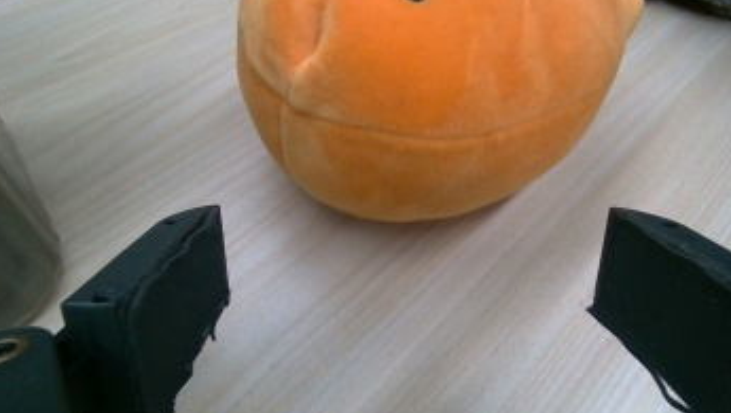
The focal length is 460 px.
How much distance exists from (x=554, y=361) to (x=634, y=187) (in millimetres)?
94

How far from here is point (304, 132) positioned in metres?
0.137

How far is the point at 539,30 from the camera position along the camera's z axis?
0.134 m

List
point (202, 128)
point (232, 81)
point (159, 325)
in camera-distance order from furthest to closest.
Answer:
point (232, 81) → point (202, 128) → point (159, 325)

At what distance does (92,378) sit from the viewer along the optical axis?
66 millimetres

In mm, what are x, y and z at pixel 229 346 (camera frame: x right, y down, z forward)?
(-46, 48, 157)

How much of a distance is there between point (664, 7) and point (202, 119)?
0.292m

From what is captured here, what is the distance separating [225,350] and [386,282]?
6.1 cm

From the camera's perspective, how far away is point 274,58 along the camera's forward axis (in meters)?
0.134

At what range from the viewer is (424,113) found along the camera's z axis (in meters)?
0.126

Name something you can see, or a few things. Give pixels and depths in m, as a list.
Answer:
- orange plush toy (420,81): 0.123 m

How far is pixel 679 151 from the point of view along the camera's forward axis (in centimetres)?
21.6

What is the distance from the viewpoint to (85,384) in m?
0.065

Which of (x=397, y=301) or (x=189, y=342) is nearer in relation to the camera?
(x=189, y=342)

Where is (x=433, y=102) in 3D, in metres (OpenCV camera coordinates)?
(0.018, -0.028, 0.125)

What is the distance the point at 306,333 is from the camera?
160 millimetres

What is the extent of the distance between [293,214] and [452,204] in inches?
2.75

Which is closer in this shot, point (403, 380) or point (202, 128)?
point (403, 380)
